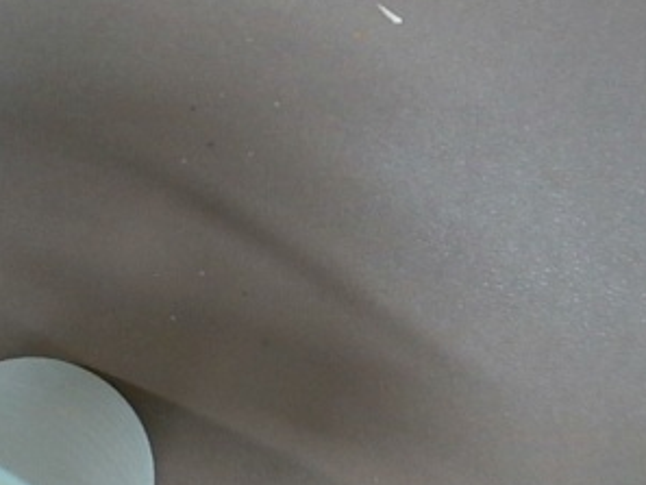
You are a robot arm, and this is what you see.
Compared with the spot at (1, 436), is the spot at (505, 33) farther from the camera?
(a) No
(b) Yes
b
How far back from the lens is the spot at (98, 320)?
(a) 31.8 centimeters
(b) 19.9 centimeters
b
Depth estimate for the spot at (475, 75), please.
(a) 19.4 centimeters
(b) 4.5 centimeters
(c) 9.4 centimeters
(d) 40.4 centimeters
a
